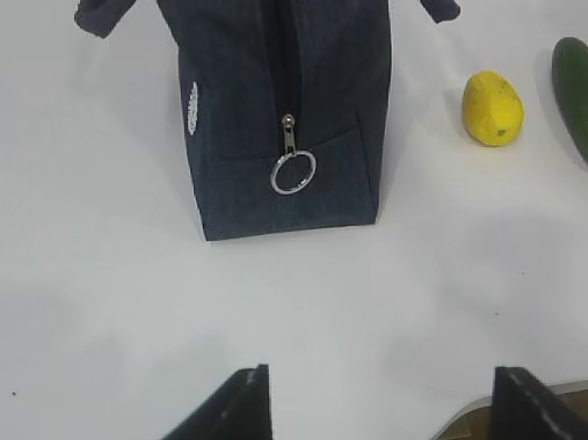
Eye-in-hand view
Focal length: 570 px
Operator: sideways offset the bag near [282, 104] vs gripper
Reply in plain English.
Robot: Seen from the wrist camera, the bag near [282, 104] is offset from the fingertips by 2 inches to the left.
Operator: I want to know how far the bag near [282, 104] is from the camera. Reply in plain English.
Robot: The photo places the bag near [282, 104] at a depth of 14 inches.
